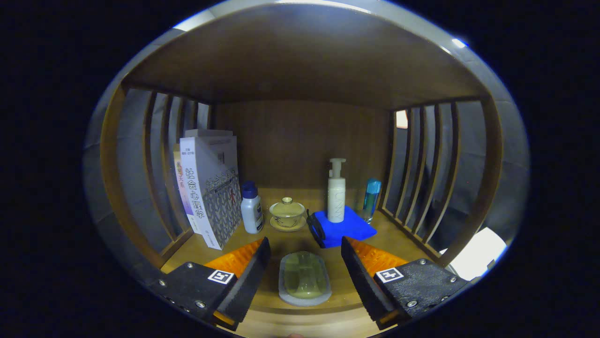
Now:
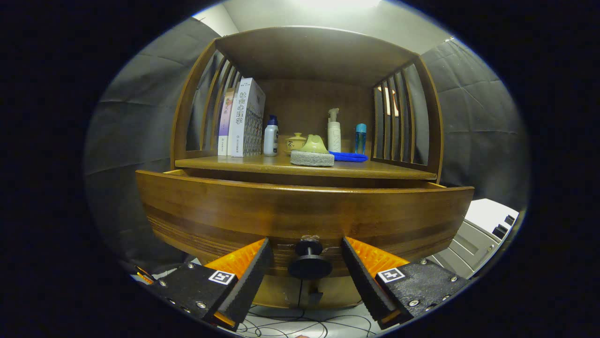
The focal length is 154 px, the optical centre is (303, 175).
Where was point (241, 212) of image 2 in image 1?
out of view
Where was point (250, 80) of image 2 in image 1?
[192, 141]
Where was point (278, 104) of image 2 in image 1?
[257, 142]
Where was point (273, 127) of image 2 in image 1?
[252, 202]
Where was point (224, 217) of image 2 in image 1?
out of view
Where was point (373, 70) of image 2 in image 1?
[402, 94]
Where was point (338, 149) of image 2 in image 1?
[341, 216]
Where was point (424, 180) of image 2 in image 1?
hidden
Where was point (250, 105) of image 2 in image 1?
[208, 182]
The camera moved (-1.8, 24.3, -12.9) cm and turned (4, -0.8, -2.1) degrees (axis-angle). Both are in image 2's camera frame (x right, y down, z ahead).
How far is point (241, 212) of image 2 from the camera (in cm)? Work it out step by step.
In image 1: out of view, so can't triangulate
Depth by eye ~ 14.1 cm
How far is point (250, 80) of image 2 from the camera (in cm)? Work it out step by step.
In image 1: (192, 141)
Lens distortion: too large to triangulate
Depth by eye ~ 32.2 cm
